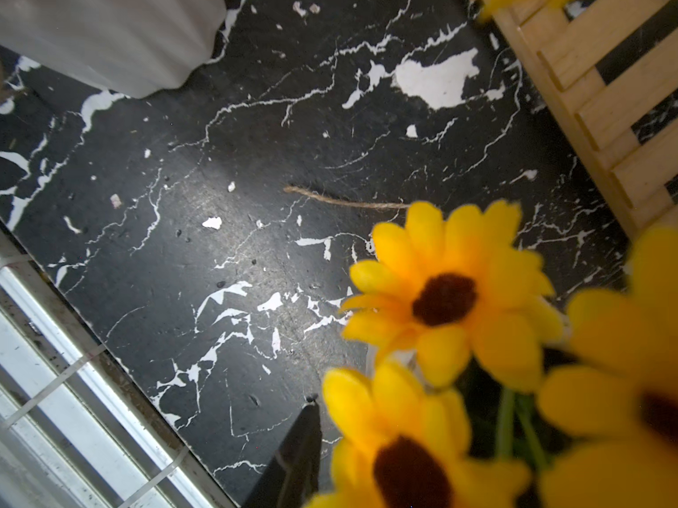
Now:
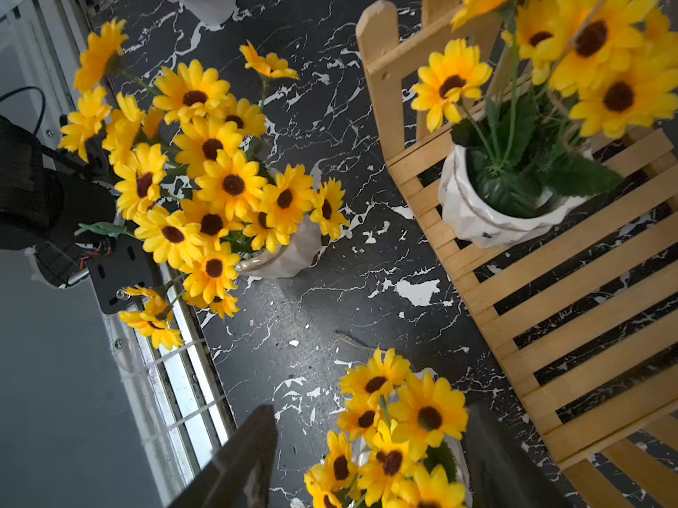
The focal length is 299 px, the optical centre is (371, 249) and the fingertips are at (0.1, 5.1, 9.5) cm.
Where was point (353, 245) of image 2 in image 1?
[293, 0]
